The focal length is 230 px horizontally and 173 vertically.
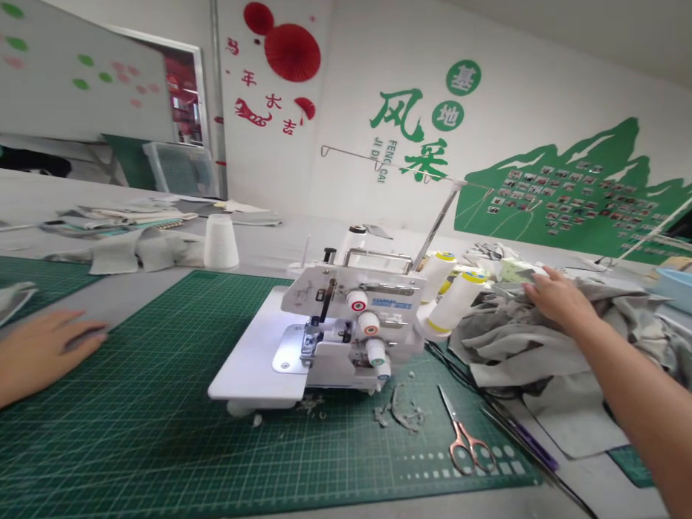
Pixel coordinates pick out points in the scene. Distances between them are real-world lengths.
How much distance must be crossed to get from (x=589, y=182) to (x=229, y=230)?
478.1 centimetres

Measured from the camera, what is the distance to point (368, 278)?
0.877ft

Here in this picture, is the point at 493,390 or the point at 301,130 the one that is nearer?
the point at 493,390

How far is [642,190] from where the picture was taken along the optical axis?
3.05 m

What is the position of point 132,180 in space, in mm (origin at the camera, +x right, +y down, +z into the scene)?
(-1876, -940, 2333)

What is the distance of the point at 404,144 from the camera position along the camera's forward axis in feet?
8.45

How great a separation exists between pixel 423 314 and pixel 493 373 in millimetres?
212

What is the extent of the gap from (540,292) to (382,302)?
30.3 cm

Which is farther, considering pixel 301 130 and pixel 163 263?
pixel 301 130

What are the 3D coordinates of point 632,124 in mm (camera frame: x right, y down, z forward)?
(3545, -2212, 2341)

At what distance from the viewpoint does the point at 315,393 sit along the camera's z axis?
344 mm

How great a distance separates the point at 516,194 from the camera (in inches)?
120.19

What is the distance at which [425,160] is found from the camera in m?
2.66

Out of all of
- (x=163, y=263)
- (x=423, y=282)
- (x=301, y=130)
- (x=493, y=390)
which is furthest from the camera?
(x=301, y=130)

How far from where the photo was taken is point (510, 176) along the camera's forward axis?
9.072ft

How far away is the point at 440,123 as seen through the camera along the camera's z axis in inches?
94.83

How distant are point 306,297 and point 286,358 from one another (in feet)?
0.33

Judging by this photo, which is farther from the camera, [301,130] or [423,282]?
[301,130]

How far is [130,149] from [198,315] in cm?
255.2

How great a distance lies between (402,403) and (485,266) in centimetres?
74.8

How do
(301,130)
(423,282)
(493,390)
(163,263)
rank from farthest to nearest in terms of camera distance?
(301,130) > (163,263) > (493,390) > (423,282)

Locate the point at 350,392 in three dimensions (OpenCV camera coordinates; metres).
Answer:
(0.009, 0.263, 0.350)

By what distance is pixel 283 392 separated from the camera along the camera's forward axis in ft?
0.81
